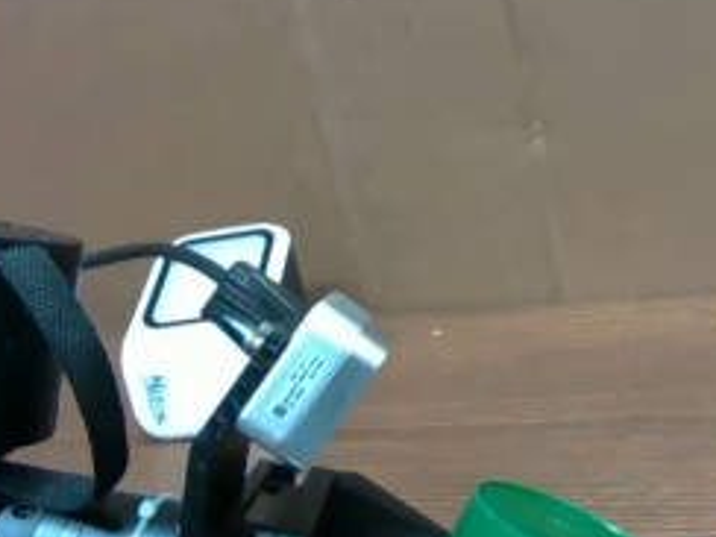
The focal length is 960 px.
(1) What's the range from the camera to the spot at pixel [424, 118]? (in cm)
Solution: 63.8 centimetres
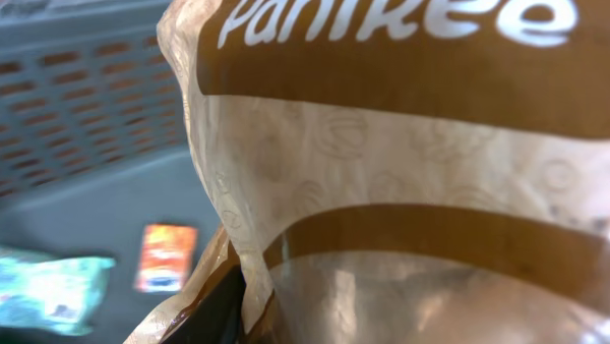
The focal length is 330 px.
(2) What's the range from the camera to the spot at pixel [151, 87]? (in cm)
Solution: 32.0 centimetres
